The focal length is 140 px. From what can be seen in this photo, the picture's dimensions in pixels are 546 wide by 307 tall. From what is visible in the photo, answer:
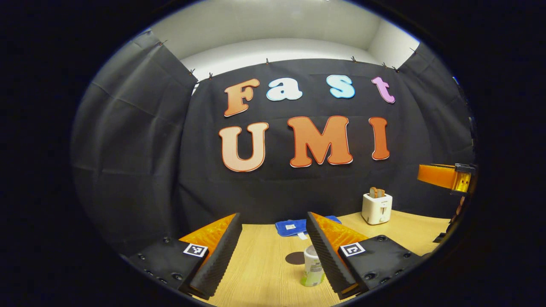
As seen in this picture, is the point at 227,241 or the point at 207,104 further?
the point at 207,104

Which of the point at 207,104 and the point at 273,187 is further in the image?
the point at 207,104

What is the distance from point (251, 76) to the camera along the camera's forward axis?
922 mm

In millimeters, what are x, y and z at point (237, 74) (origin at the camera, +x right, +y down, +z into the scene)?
(-299, -795, 955)

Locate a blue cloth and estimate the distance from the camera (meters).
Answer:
[290, 226], 0.645 meters

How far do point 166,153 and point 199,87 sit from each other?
81.4cm

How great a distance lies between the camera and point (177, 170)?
29.86 inches

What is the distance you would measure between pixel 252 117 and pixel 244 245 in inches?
31.59

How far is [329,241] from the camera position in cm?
7.9

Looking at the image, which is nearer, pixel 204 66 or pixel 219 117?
pixel 219 117

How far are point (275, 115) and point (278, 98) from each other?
15.7 centimetres

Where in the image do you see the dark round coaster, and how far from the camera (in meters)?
(294, 257), 0.347 meters

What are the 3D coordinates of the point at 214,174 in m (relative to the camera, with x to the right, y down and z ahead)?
(-0.353, 0.127, 0.776)

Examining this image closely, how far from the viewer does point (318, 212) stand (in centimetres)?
72.0

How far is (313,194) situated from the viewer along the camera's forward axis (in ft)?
2.35

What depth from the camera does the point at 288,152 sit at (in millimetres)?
736

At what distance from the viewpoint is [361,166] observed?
2.247ft

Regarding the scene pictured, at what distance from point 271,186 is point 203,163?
0.46 m

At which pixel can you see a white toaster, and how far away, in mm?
(376, 208), 486 mm

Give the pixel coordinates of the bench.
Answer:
[259, 273]

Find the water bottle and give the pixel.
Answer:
(314, 271)

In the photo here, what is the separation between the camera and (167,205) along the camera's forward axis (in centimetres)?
57.0
